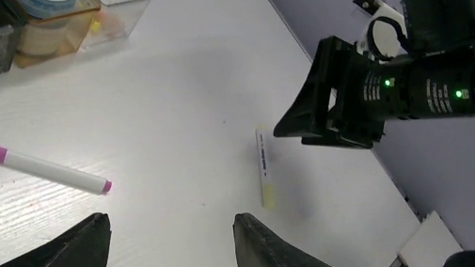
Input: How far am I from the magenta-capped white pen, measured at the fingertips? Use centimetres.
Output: 20.6
